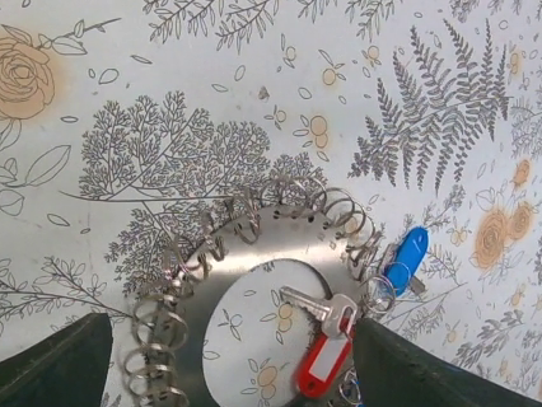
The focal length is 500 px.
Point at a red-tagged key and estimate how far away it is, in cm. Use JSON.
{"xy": [327, 354], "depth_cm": 28.7}
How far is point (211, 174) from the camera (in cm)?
22.0
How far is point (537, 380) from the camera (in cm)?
47.6
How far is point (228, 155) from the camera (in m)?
0.223
